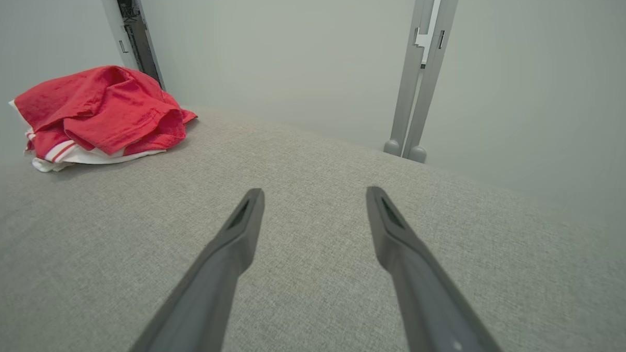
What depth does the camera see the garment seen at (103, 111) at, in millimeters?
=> 319 mm
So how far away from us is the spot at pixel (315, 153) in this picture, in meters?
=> 0.355 m
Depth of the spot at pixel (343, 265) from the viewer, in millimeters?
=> 202 mm
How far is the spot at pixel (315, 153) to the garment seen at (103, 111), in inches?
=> 11.2 in
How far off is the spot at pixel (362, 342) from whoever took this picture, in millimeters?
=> 157 mm
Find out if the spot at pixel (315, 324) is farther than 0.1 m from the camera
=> yes
